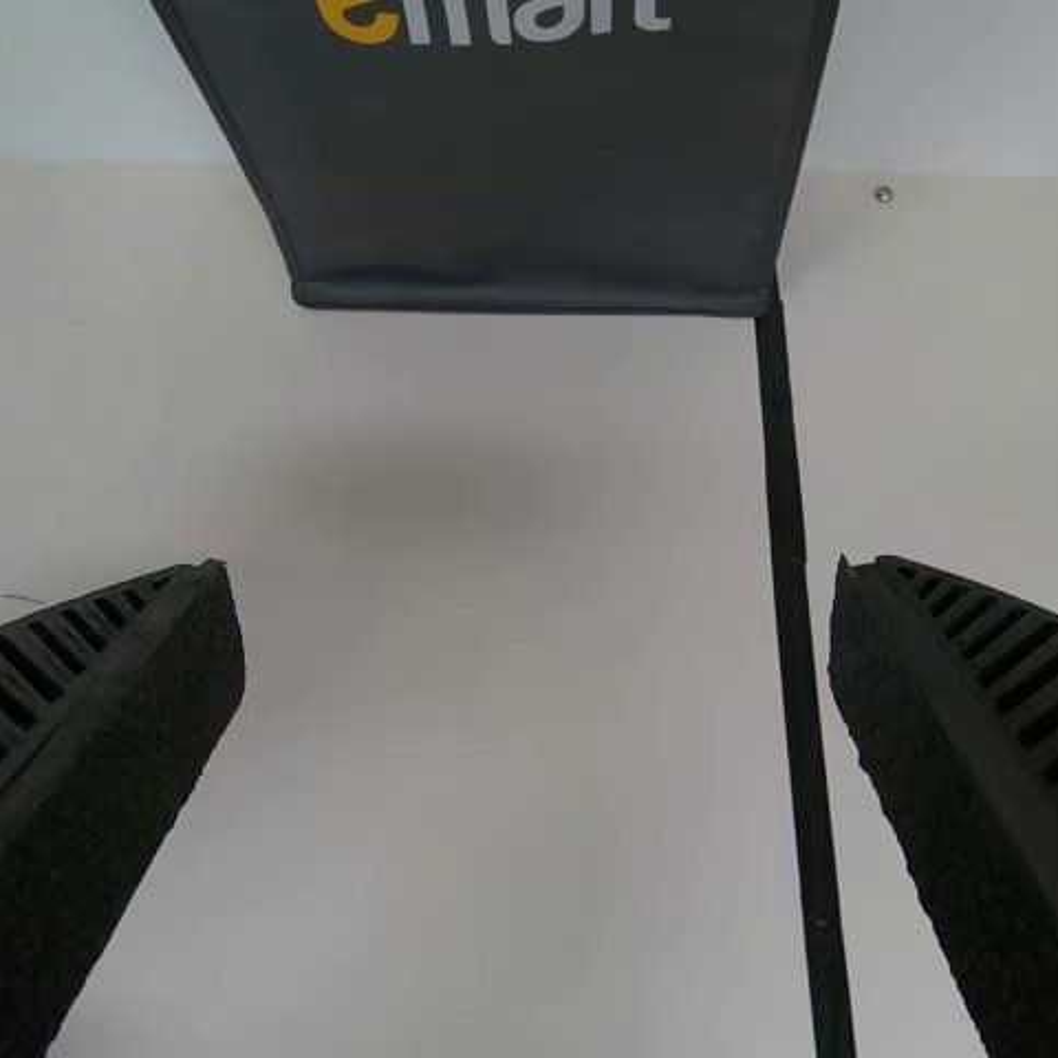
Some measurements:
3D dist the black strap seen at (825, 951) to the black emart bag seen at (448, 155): 16.5in
